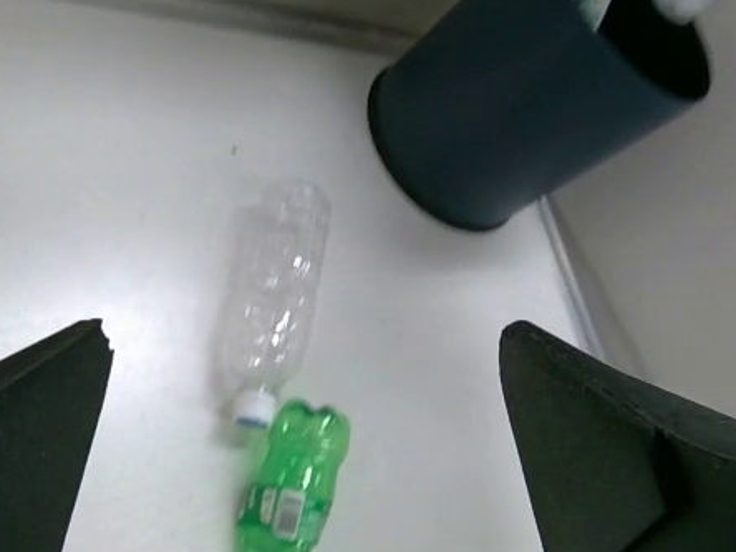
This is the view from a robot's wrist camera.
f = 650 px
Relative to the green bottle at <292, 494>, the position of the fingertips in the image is higher.
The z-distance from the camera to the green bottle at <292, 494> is 457 mm.
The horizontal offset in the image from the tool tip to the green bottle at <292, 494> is 19 mm to the left.
